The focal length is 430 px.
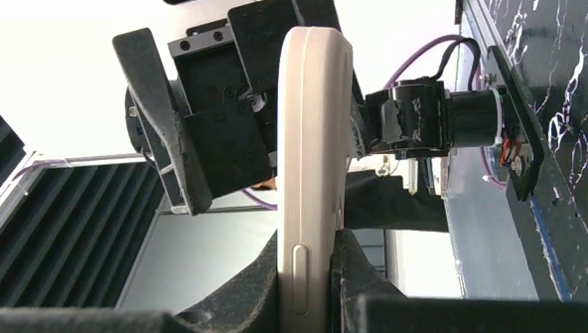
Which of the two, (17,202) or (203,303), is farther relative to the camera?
(17,202)

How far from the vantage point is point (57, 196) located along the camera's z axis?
278.0 cm

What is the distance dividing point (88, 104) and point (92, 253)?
2428mm

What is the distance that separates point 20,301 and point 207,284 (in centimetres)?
108.2

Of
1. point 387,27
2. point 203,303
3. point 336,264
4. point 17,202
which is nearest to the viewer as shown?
point 203,303

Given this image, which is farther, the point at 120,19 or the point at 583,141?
the point at 120,19

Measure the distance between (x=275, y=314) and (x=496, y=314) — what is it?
6.3 centimetres

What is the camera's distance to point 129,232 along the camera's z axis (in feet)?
11.026

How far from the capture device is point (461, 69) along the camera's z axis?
716mm

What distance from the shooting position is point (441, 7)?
0.692 metres

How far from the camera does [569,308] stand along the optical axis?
1.27 inches

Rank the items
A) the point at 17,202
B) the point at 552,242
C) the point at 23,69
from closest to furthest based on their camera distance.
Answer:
the point at 552,242
the point at 23,69
the point at 17,202

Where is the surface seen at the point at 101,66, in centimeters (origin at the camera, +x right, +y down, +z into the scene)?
(-35.8, -18.7, 85.5)

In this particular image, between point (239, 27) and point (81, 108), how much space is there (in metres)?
0.796

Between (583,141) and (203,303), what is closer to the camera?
(203,303)

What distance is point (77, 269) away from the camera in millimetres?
2848

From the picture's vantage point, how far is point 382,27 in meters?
0.730

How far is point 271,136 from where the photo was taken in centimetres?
26.8

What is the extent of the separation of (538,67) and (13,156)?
2.735 m

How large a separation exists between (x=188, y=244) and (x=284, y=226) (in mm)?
3430

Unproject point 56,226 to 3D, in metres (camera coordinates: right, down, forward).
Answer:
(-1.410, 0.360, 2.703)

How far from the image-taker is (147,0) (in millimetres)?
751

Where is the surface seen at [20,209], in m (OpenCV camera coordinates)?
(-1.504, 0.240, 2.525)
